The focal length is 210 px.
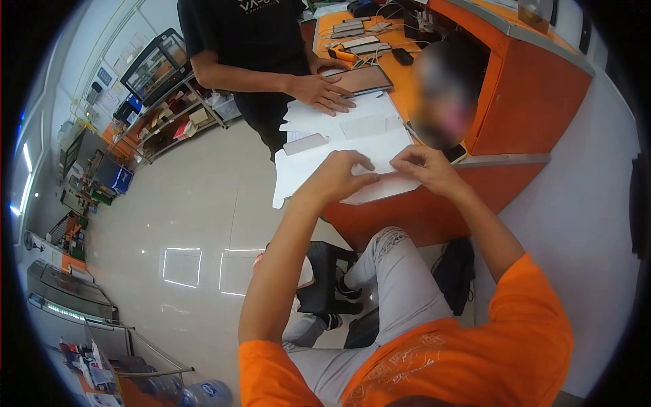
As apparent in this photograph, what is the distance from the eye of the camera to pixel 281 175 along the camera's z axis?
48.2 centimetres

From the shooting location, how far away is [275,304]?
0.865ft

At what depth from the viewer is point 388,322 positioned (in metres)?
0.52

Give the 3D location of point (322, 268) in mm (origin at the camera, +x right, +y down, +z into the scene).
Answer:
(-29, 231, 739)

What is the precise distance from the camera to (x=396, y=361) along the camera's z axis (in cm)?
31.7

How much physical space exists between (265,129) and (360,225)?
85.3cm

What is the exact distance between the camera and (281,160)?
0.50 metres

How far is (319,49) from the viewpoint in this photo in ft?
2.39

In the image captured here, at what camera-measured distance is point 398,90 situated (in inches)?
20.28

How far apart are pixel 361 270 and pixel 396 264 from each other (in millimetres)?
217

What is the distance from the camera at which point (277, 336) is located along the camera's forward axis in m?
0.27

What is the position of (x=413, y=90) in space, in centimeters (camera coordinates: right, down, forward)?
(24.6, -34.0, 51.2)

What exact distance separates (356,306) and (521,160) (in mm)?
916

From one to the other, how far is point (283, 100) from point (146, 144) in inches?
120.80

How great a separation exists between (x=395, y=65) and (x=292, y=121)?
40.1 centimetres

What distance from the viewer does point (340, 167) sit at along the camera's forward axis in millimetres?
317

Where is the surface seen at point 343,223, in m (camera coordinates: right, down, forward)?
(0.087, 0.116, 1.321)
